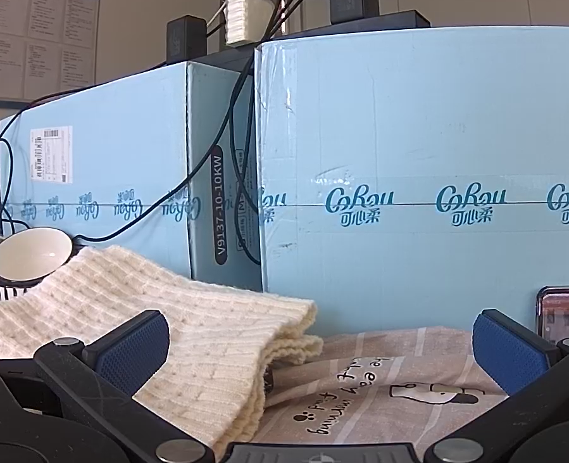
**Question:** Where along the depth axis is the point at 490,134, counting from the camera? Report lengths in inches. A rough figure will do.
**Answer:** About 13 inches.

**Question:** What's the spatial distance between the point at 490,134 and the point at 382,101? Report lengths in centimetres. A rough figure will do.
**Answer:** About 9 centimetres.

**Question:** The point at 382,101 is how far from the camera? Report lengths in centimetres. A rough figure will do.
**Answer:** About 35 centimetres.

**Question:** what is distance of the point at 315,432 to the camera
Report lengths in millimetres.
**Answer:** About 265 millimetres.

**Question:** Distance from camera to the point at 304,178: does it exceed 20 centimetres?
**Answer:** Yes.

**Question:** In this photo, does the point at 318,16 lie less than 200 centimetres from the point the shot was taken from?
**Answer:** No.

